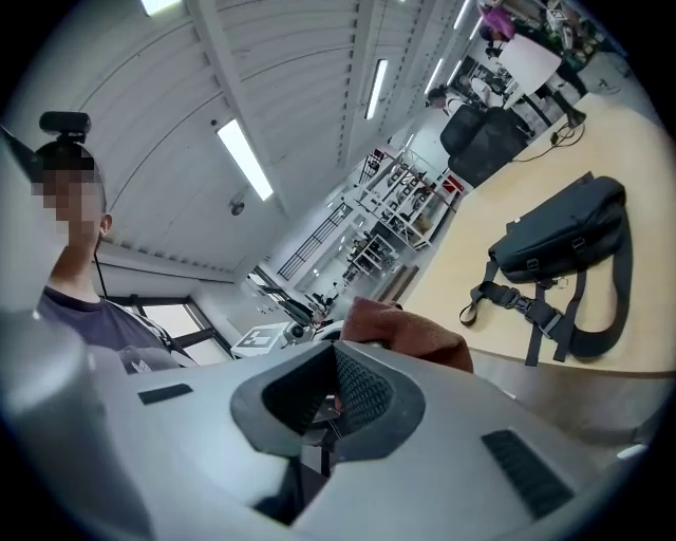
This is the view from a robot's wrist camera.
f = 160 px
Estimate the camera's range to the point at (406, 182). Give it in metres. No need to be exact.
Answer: Approximately 3.3 metres
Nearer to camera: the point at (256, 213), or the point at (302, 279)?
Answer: The point at (256, 213)
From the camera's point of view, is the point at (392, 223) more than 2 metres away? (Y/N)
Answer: Y
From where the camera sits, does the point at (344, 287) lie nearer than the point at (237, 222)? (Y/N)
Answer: N
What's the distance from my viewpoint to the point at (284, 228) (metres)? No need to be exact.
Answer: Approximately 3.4 metres
